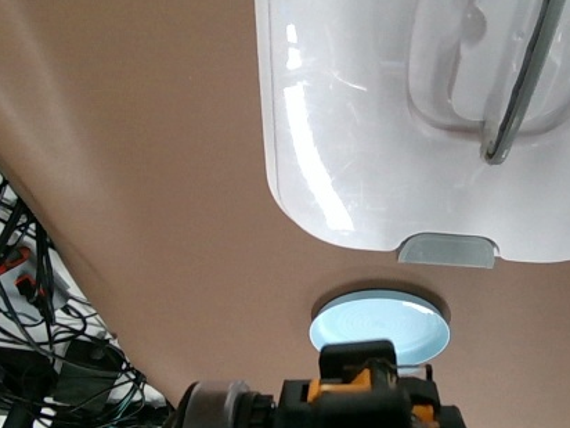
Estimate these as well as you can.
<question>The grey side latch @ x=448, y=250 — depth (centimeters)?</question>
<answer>The range from the camera to the grey side latch @ x=448, y=250 is 34 centimetres.</answer>
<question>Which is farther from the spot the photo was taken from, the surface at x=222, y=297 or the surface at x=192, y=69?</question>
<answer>Comparing the surface at x=222, y=297 with the surface at x=192, y=69, the object at greater depth is the surface at x=222, y=297.</answer>
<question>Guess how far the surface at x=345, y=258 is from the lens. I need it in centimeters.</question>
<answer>The surface at x=345, y=258 sits 60 centimetres from the camera.</answer>
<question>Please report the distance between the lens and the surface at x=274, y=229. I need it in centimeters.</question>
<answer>In this image, the depth of the surface at x=274, y=229 is roughly 58 centimetres.</answer>
